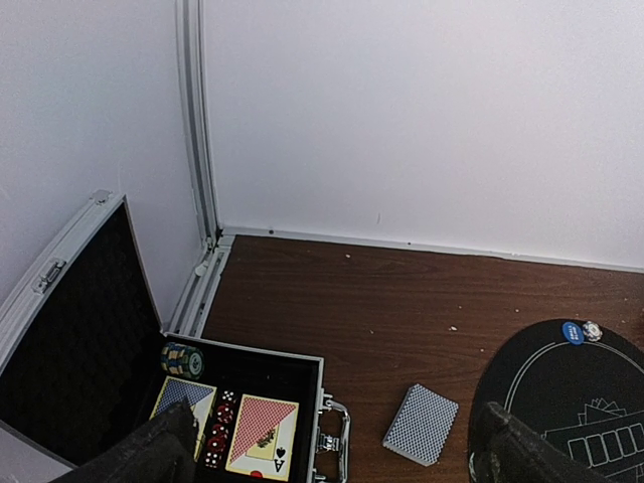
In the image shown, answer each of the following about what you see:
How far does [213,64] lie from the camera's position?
17.39 inches

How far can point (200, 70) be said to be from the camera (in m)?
0.433

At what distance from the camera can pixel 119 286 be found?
286 millimetres

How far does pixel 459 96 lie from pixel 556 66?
18.2 cm

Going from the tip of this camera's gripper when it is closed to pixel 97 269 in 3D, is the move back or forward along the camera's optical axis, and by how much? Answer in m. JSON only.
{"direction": "forward", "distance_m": 0.149}

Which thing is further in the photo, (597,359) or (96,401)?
(597,359)

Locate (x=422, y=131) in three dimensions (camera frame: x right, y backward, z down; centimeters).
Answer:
(14.4, -49.8, -18.9)

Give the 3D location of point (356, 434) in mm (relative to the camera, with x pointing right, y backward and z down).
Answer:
(30, -348, 209)

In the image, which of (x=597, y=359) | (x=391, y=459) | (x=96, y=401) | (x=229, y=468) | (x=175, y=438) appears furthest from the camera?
(x=597, y=359)

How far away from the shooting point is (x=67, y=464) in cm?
19.0

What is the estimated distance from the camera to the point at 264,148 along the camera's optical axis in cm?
53.1

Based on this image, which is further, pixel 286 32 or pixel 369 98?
pixel 369 98

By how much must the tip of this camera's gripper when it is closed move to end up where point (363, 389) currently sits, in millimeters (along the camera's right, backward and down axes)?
(40, -300, 118)

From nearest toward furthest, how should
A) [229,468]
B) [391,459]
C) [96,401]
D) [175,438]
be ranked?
[175,438], [96,401], [229,468], [391,459]

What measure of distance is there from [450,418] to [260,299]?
0.309 metres

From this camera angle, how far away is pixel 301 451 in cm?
30.6

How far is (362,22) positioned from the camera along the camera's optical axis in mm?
399

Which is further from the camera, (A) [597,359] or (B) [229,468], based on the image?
(A) [597,359]

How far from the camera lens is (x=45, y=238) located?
0.712 feet

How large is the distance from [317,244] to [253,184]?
15.4cm

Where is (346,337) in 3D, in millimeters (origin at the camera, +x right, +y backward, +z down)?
(22, -452, 118)

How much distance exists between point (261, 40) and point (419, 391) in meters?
0.520

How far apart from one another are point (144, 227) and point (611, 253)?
943 millimetres

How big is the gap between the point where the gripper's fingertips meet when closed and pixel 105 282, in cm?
26.5

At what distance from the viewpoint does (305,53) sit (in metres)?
0.433

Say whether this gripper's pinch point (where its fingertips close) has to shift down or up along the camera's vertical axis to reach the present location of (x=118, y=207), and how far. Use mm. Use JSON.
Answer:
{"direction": "up", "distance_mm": 90}

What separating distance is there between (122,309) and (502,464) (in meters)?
0.344
